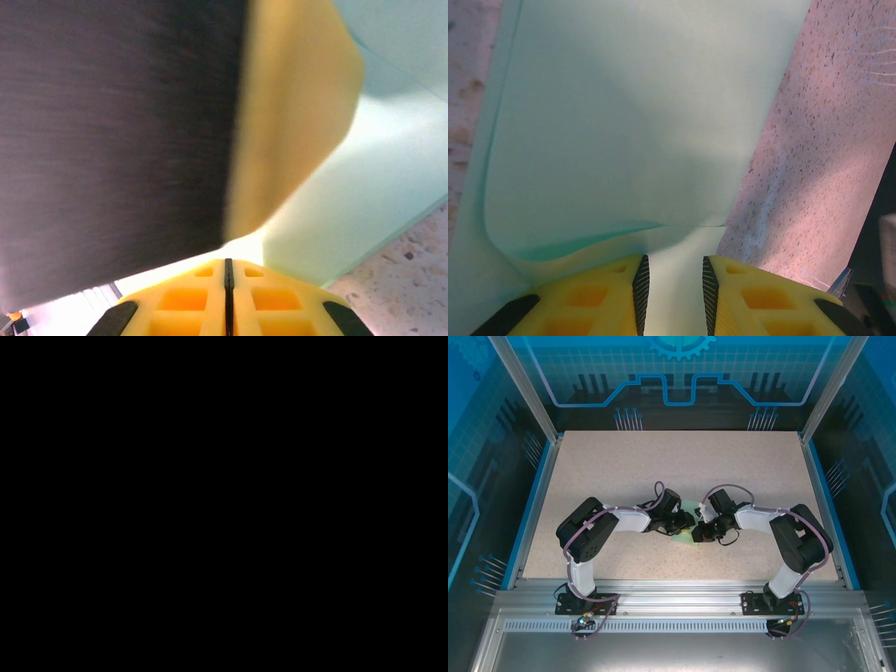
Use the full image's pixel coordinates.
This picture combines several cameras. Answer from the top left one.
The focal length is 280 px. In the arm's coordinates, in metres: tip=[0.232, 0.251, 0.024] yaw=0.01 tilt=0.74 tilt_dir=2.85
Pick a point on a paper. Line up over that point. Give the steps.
Paper: at (392, 175)
Where the gripper would land: (261, 249)
Gap right in the picture ~ 0.040 m
Gap up in the picture ~ 0.038 m
Picture right, in the arm's axes = (cos(yaw), sin(yaw)) = (cos(0.01), sin(0.01)) = (1.000, 0.010)
Picture up, in the arm's axes = (-sin(yaw), cos(yaw)) = (-0.010, 1.000)
Move = gap right * picture right + gap up * picture up = 0.040 * (1.000, 0.010) + 0.038 * (-0.010, 1.000) = (0.040, 0.038) m
Target = tip + move = (0.232, 0.251) + (0.040, 0.038) = (0.272, 0.289) m
Distance to move = sqrt(0.040**2 + 0.038**2) = 0.055 m
Lined up before the move (within 0.02 m)? 0.055 >= 0.02, so no
